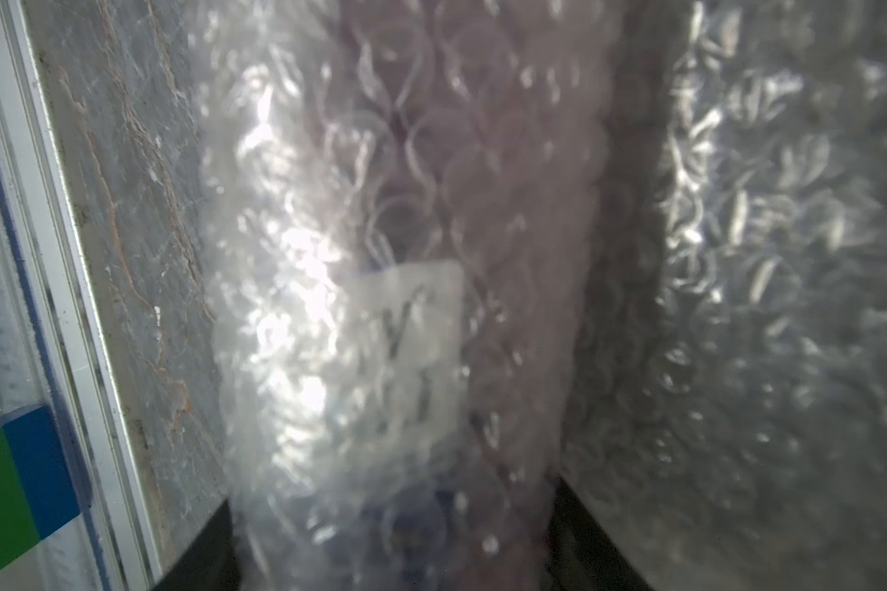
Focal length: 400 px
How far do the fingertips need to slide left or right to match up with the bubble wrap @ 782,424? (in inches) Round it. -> About 3 inches right.
